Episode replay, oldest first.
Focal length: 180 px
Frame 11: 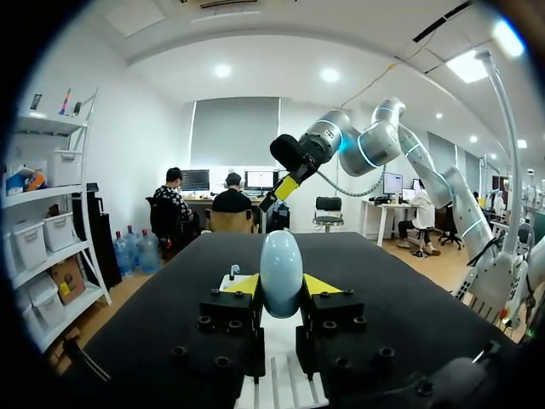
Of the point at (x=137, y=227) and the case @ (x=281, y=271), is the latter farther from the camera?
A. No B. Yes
A. No
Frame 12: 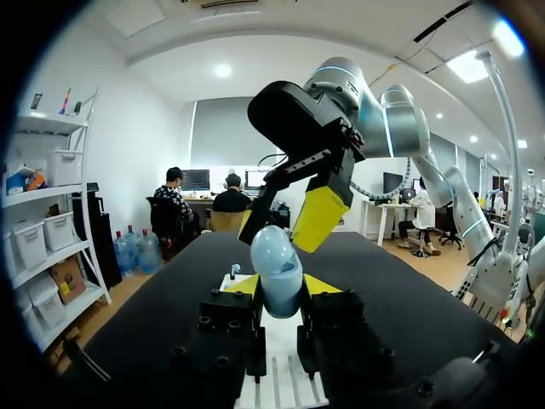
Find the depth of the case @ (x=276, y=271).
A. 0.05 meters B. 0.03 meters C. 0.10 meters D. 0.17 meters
C. 0.10 meters
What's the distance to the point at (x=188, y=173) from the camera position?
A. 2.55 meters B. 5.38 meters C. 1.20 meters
A. 2.55 meters
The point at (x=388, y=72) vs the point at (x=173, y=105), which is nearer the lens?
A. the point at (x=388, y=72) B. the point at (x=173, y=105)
A. the point at (x=388, y=72)
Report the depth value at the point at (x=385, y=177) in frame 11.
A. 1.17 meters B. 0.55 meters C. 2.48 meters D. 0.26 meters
C. 2.48 meters
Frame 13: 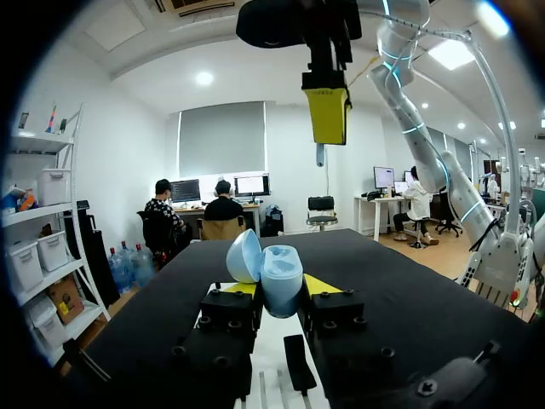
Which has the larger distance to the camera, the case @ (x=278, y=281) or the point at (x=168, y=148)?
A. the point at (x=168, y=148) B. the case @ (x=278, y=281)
A. the point at (x=168, y=148)
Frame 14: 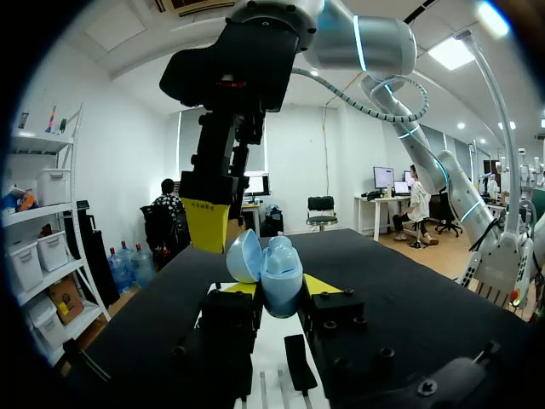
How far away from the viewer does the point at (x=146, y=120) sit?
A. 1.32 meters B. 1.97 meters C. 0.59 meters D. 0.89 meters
B. 1.97 meters
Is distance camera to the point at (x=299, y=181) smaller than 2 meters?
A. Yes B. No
B. No
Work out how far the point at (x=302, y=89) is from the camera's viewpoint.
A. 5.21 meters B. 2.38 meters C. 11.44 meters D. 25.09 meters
B. 2.38 meters
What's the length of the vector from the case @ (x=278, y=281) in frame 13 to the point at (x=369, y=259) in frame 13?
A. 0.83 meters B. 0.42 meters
B. 0.42 meters
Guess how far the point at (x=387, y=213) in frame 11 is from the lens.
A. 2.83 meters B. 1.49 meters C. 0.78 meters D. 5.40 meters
A. 2.83 meters
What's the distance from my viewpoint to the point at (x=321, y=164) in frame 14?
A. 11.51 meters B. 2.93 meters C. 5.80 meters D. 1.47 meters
B. 2.93 meters
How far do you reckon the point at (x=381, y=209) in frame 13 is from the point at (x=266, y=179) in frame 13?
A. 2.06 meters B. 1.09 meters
A. 2.06 meters
